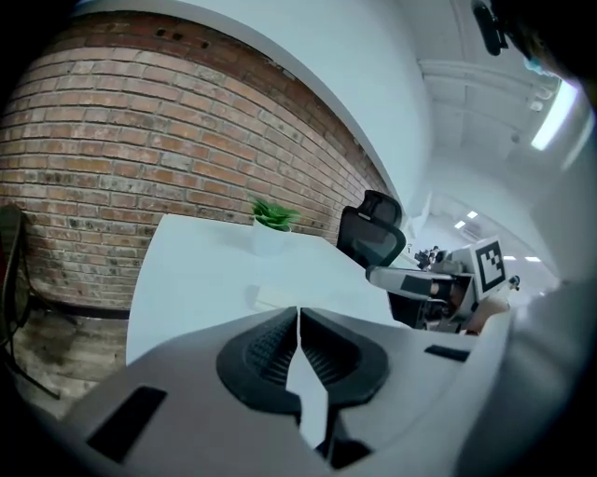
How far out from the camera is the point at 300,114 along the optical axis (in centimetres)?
55.8

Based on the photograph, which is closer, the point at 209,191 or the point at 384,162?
the point at 209,191

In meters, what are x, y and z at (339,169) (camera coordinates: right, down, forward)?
(0.280, -0.481, 0.889)

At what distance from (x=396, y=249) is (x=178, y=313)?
33.71 inches

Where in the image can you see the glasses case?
(273, 298)

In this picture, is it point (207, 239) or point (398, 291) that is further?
point (207, 239)

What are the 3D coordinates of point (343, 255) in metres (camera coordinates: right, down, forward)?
(0.247, 0.091, 0.742)

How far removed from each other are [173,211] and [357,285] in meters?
0.785

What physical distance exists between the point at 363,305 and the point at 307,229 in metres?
0.698

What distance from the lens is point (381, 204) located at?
73.9 centimetres

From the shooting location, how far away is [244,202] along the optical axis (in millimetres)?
642

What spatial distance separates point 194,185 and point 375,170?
1.400 m

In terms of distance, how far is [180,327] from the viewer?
0.139m

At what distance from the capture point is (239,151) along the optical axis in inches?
20.08

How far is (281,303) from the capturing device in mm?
244

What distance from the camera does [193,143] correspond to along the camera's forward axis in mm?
393

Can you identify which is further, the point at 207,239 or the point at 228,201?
the point at 228,201

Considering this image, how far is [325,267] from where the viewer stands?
50.6 centimetres
